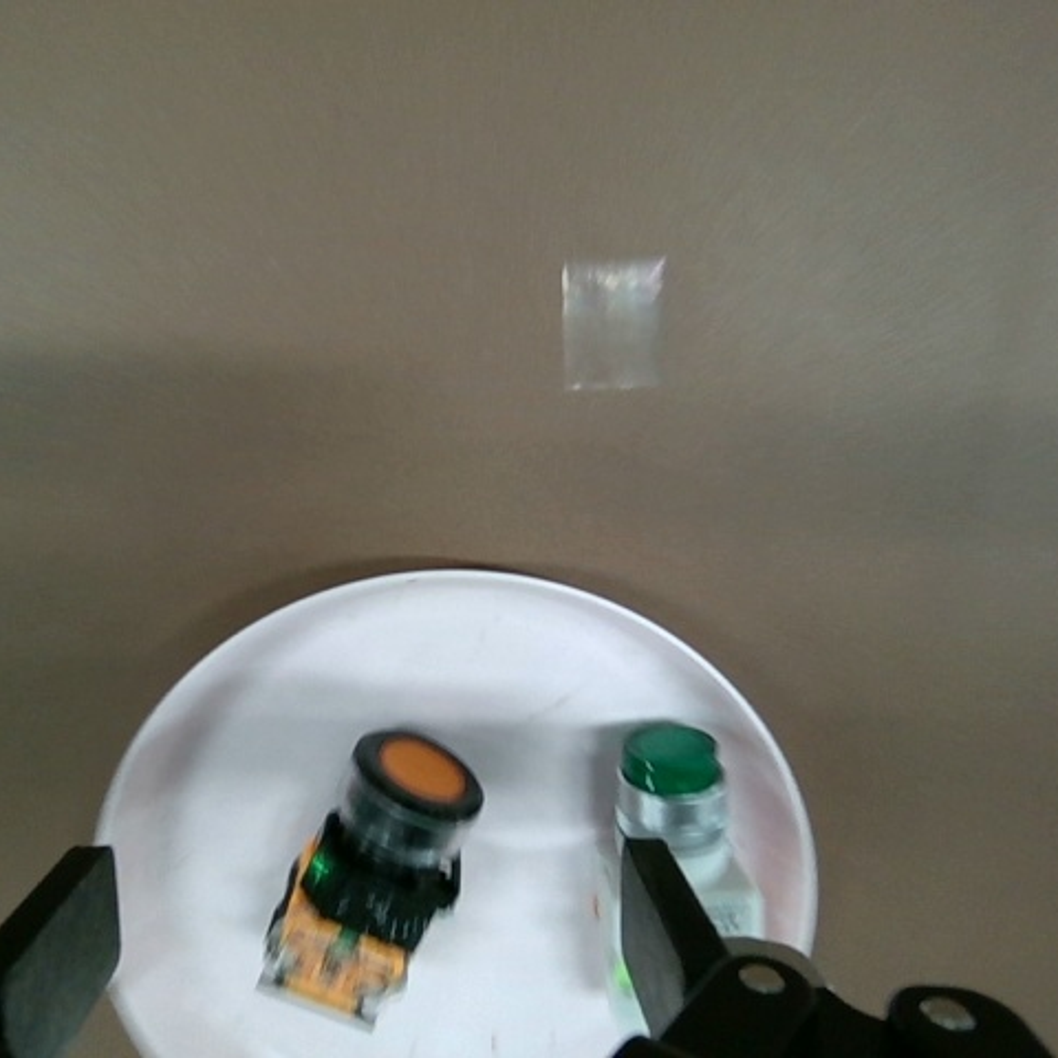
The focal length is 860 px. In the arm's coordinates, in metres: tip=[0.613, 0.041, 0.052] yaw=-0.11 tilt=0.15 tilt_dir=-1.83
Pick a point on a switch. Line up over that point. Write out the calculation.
Switch: at (389, 849)
Going straight down, the gripper lands at: (386, 775)
Offset right in the image ~ 0.000 m
Offset up in the image ~ -0.017 m
Image right, in the arm's axes = (cos(yaw), sin(yaw)) = (cos(-0.11), sin(-0.11)) = (0.994, -0.110)
Image up, in the arm's axes = (-sin(yaw), cos(yaw)) = (0.110, 0.994)
Move = offset right * image right + offset up * image up = 0.000 * (0.994, -0.110) + (-0.017) * (0.110, 0.994) = (-0.002, -0.017) m
Target = tip + move = (0.613, 0.041) + (-0.002, -0.017) = (0.611, 0.024) m
Length of the move = sqrt((-0.002)**2 + (-0.017)**2) = 0.017 m
Lined up to begin with (within 0.02 m)? 0.017 < 0.02, so yes
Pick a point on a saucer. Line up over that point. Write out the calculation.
Saucer: at (444, 660)
Going straight down, the gripper lands at: (386, 775)
Offset right in the image ~ 0.013 m
Offset up in the image ~ 0.019 m
Image right, in the arm's axes = (cos(yaw), sin(yaw)) = (cos(-0.11), sin(-0.11)) = (0.994, -0.110)
Image up, in the arm's axes = (-sin(yaw), cos(yaw)) = (0.110, 0.994)
Move = offset right * image right + offset up * image up = 0.013 * (0.994, -0.110) + 0.019 * (0.110, 0.994) = (0.015, 0.017) m
Target = tip + move = (0.613, 0.041) + (0.015, 0.017) = (0.628, 0.058) m
Length of the move = sqrt(0.015**2 + 0.017**2) = 0.023 m
Lined up to begin with (within 0.02 m)? 0.023 >= 0.02, so no
